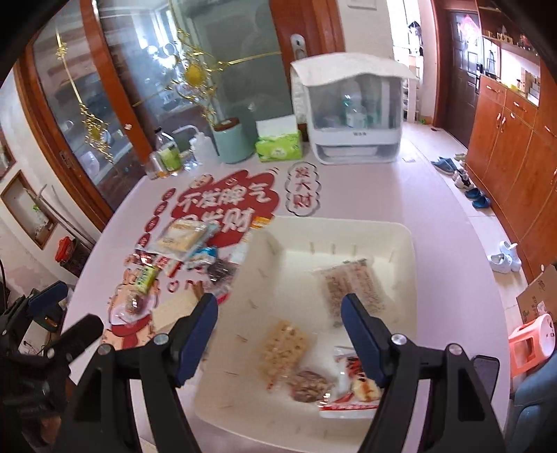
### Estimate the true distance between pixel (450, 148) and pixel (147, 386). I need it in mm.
approximately 2869 mm

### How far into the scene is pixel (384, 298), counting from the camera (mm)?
approximately 302 mm

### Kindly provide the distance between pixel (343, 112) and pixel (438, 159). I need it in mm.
approximately 1936 mm

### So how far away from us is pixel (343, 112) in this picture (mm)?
approximately 432 mm

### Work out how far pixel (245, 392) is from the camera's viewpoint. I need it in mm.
approximately 250 mm

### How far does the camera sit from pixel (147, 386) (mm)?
approximately 47 mm

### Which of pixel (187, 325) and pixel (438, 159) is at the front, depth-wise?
pixel (187, 325)

